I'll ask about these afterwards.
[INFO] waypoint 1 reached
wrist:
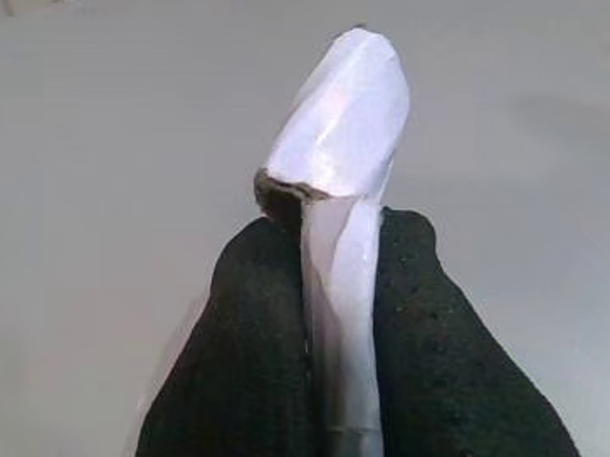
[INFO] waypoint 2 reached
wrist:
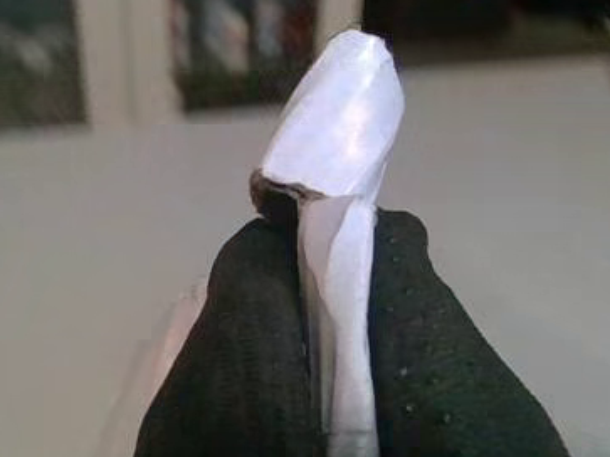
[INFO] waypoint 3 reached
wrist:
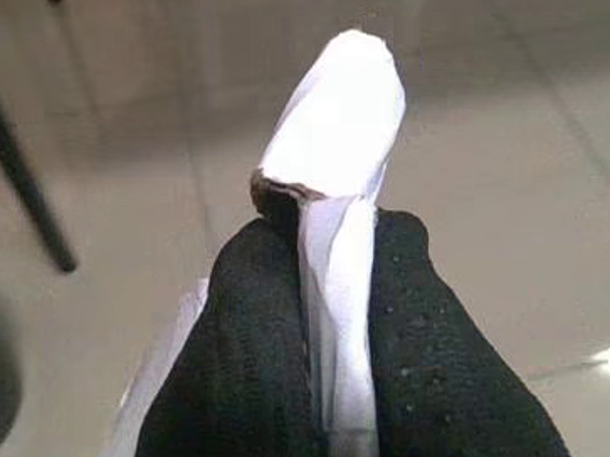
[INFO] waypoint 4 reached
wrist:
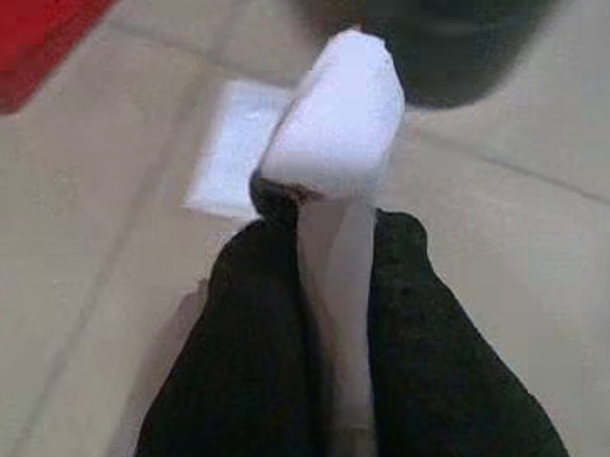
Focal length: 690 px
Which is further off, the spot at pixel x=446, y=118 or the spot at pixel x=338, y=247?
spot at pixel x=446, y=118
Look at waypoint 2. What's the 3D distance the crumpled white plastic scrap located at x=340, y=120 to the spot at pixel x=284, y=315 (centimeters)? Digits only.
2.7
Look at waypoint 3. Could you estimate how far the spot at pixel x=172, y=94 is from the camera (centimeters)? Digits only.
105.5
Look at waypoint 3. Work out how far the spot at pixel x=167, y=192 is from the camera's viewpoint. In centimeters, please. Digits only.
94.7
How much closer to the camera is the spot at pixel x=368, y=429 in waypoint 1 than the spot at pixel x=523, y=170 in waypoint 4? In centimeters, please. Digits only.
65.8
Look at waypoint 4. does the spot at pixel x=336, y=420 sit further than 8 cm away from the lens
No.
